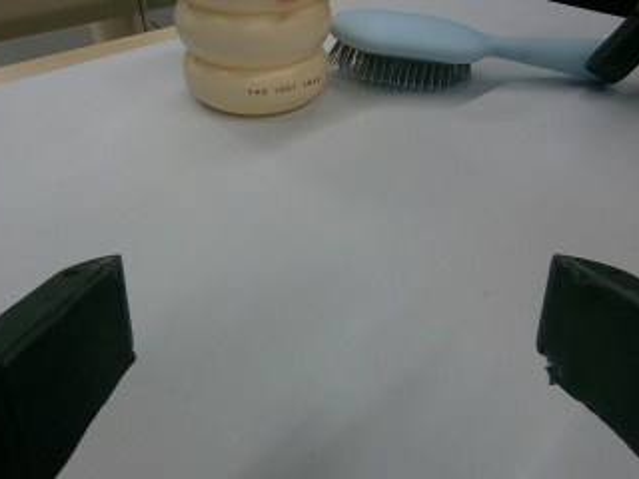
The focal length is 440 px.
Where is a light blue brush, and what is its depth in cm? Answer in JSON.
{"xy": [406, 50], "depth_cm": 30.9}
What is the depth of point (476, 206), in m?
0.234
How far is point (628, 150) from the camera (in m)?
0.276
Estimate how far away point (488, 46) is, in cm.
30.9
